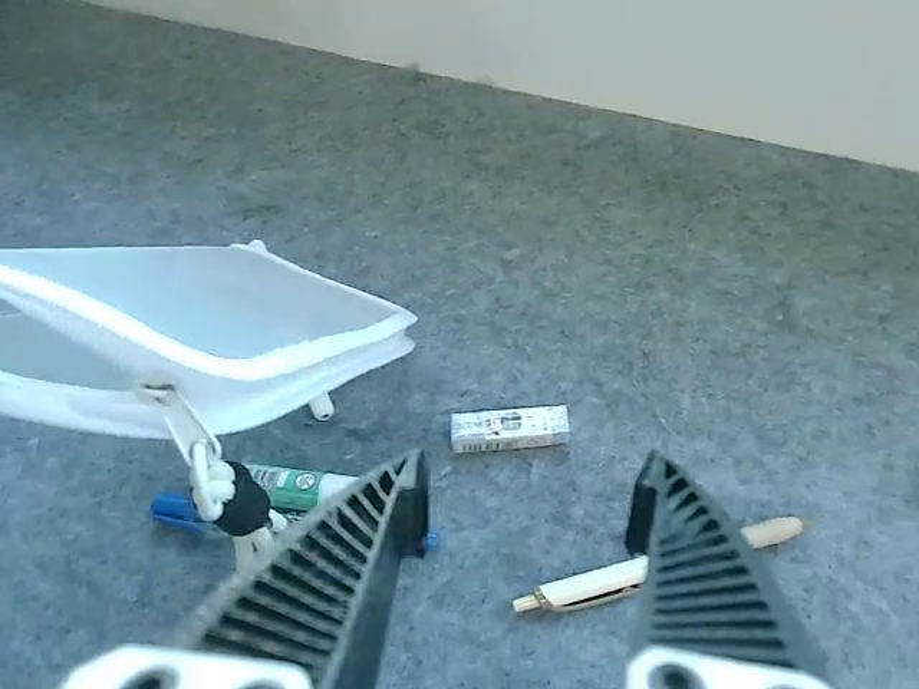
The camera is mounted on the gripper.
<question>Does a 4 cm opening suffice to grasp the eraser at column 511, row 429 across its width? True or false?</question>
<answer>true</answer>
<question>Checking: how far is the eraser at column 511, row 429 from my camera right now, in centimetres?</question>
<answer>32.6 cm</answer>
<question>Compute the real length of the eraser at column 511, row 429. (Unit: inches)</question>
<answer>2.4 in</answer>
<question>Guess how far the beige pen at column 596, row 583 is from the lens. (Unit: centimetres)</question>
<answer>28.9 cm</answer>
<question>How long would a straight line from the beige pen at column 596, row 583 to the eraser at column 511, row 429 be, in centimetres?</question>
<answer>8.2 cm</answer>
